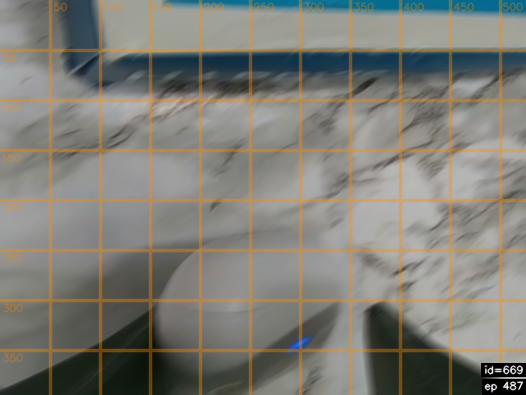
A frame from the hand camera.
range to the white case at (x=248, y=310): 121 millimeters
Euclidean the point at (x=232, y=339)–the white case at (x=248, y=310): 8 millimeters
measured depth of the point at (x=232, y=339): 119 millimeters
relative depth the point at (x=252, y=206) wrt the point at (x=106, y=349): 57 millimeters
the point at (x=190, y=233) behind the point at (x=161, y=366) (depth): 28 millimeters
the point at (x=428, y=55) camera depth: 152 millimeters
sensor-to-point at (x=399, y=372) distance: 94 millimeters
